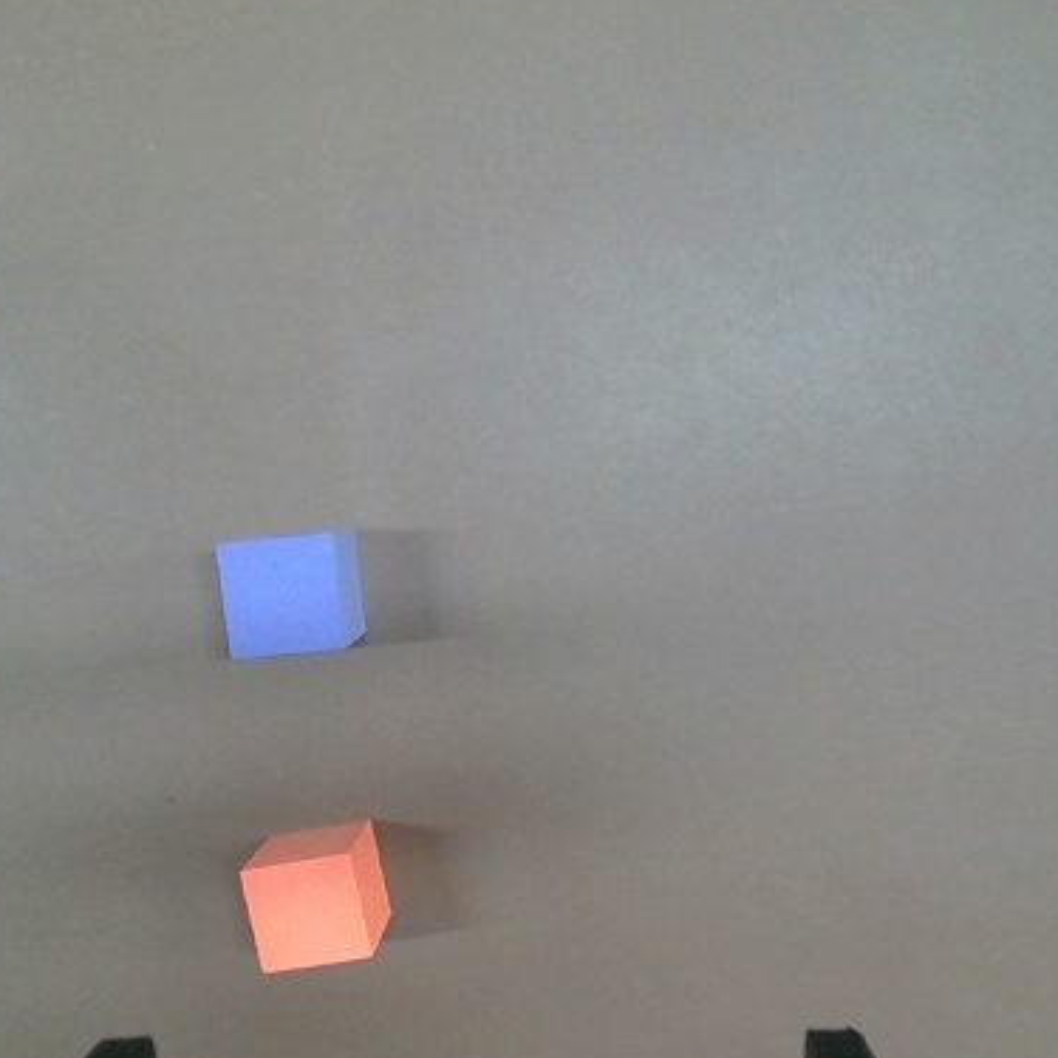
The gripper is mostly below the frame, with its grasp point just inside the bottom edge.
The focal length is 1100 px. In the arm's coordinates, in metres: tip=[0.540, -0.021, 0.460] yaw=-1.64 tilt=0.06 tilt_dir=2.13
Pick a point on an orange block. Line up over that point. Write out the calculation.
Orange block: at (312, 886)
Spot straight below the gripper: (570, 632)
Gap right in the image ~ -0.139 m
Gap up in the image ~ -0.130 m
Image right, in the arm's axes = (cos(yaw), sin(yaw)) = (cos(-1.64), sin(-1.64)) = (-0.069, -0.998)
Image up, in the arm's axes = (-sin(yaw), cos(yaw)) = (0.998, -0.069)
Move = gap right * image right + gap up * image up = -0.139 * (-0.069, -0.998) + (-0.130) * (0.998, -0.069) = (-0.120, 0.148) m
New position = tip + move = (0.540, -0.021) + (-0.120, 0.148) = (0.420, 0.127) m
Length of the move = sqrt((-0.120)**2 + 0.148**2) = 0.191 m
Lined up to begin with (within 0.02 m)? 0.191 >= 0.02, so no
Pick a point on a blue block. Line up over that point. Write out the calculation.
Blue block: at (287, 584)
Spot straight below the gripper: (570, 632)
Gap right in the image ~ -0.143 m
Gap up in the image ~ 0.034 m
Image right, in the arm's axes = (cos(yaw), sin(yaw)) = (cos(-1.64), sin(-1.64)) = (-0.069, -0.998)
Image up, in the arm's axes = (-sin(yaw), cos(yaw)) = (0.998, -0.069)
Move = gap right * image right + gap up * image up = -0.143 * (-0.069, -0.998) + 0.034 * (0.998, -0.069) = (0.044, 0.140) m
New position = tip + move = (0.540, -0.021) + (0.044, 0.140) = (0.584, 0.119) m
Length of the move = sqrt(0.044**2 + 0.140**2) = 0.147 m
Lined up to begin with (within 0.02 m)? 0.147 >= 0.02, so no
